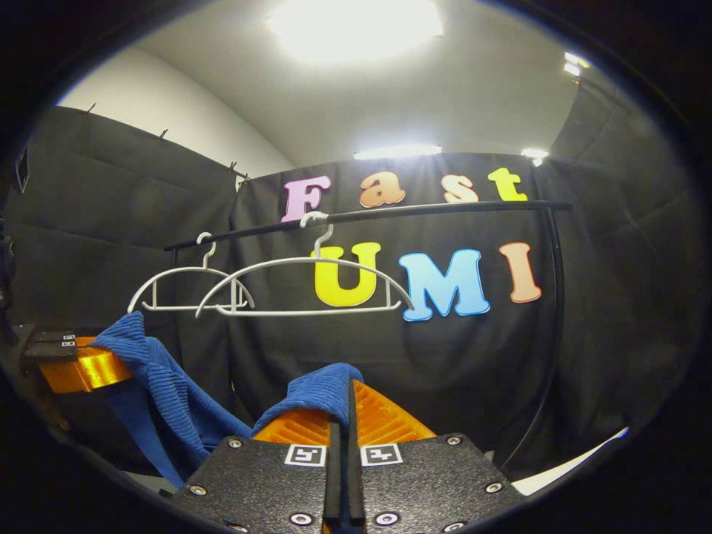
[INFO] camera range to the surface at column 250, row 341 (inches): 41
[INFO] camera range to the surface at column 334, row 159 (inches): 116
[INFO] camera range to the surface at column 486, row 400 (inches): 31
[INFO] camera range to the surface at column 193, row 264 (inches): 43
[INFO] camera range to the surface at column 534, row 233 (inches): 38
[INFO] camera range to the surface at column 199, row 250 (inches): 45
